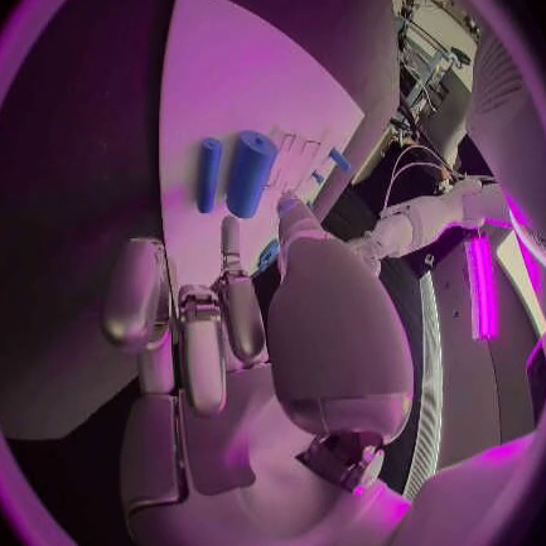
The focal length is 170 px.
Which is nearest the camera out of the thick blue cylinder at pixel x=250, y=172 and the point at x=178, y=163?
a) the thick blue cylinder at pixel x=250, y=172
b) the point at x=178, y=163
b) the point at x=178, y=163
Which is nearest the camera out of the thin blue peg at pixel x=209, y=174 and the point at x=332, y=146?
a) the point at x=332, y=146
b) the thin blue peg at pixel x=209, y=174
b) the thin blue peg at pixel x=209, y=174
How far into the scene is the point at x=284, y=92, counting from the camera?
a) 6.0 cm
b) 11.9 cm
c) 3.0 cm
b) 11.9 cm
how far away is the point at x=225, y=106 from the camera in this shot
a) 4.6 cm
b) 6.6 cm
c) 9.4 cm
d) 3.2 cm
c) 9.4 cm
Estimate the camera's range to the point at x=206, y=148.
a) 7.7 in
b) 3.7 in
b) 3.7 in
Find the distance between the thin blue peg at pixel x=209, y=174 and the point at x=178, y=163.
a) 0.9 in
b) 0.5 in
a) 0.9 in
